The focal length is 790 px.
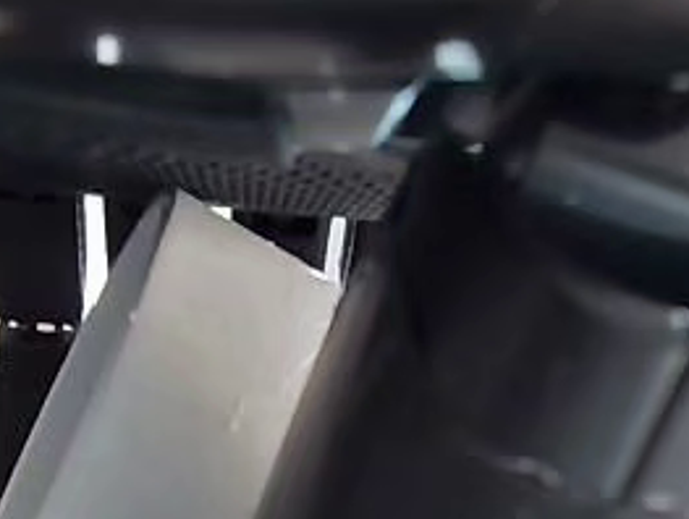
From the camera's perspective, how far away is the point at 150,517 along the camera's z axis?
7.8 centimetres

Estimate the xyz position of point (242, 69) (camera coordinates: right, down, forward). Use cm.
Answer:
(-0.7, -1.2, 5.3)

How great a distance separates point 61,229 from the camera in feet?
0.400

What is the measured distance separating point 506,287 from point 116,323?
0.160 feet

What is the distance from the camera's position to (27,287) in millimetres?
127

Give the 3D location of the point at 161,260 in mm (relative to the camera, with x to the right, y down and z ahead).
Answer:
(-20, 0, 85)

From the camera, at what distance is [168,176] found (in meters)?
0.088

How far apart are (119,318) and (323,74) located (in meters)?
0.042

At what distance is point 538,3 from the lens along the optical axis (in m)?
0.051

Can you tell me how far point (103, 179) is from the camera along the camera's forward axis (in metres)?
0.089

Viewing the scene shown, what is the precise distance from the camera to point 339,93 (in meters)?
0.056

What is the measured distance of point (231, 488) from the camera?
8.0 cm

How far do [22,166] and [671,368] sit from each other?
0.215ft
